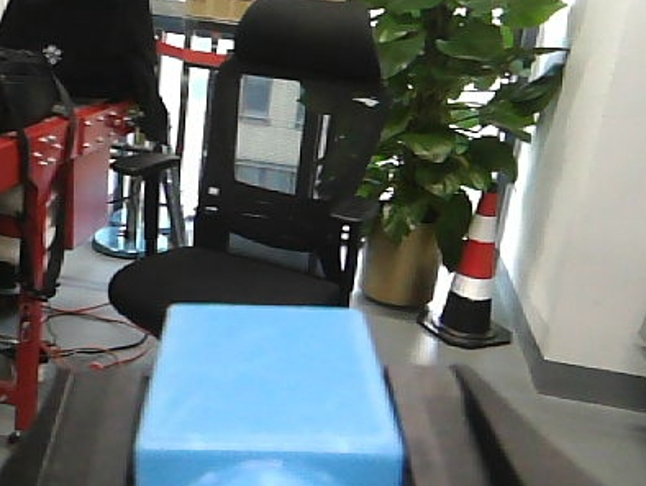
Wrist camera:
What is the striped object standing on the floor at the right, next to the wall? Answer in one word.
Cone
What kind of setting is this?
An indoor office or workshop space
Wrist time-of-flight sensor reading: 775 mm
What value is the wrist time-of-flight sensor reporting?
775 mm
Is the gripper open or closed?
It is closed around the item held between its jaws.
depth of pixel column 207, row 194
(in metres) Leave out the unit.
2.27
How far away from the viewer does the smooth pale blue block at column 269, row 406 sit in metres? Leave out the unit.
0.09
What distance is pixel column 573, row 140 from the camera at in metres? Leave out the unit.
2.67
